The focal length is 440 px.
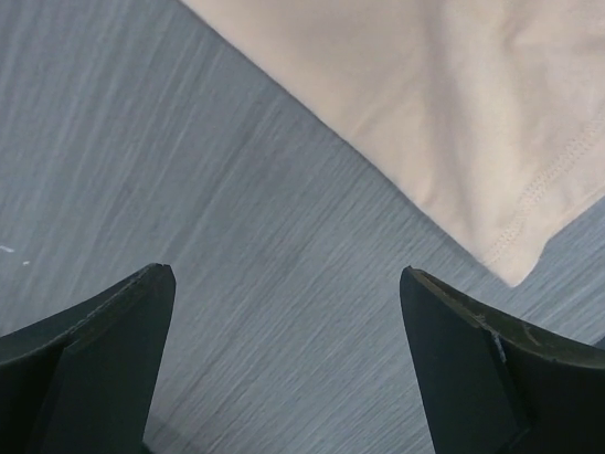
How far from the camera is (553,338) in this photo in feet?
0.283

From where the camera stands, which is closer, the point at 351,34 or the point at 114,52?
the point at 351,34

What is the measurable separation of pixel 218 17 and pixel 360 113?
9.1 cm

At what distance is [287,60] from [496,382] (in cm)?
19.2

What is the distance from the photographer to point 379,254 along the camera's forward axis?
25.5 centimetres

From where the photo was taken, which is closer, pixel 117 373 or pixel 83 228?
pixel 117 373

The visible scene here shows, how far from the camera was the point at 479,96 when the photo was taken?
210mm

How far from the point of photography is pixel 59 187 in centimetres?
28.6

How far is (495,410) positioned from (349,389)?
224 mm

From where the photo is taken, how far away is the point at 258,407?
1.032 feet

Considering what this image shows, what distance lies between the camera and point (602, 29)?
0.635ft

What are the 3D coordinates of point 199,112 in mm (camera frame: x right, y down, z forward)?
(-59, -66, 247)

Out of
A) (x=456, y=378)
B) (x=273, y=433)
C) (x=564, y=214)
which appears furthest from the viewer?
(x=273, y=433)

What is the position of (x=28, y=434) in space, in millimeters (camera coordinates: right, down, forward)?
(-43, 33, 67)

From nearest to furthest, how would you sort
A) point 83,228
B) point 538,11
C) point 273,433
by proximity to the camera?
point 538,11, point 83,228, point 273,433

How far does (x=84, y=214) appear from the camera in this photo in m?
0.289

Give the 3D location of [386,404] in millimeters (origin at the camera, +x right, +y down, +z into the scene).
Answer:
(56, 119, 290)

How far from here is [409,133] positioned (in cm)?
22.5

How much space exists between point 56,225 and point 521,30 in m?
0.303

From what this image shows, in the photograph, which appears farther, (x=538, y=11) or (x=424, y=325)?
(x=538, y=11)

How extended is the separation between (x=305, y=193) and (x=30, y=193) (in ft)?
0.634

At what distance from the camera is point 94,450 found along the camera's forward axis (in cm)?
8.9

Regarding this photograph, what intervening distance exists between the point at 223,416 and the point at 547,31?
1.037 feet
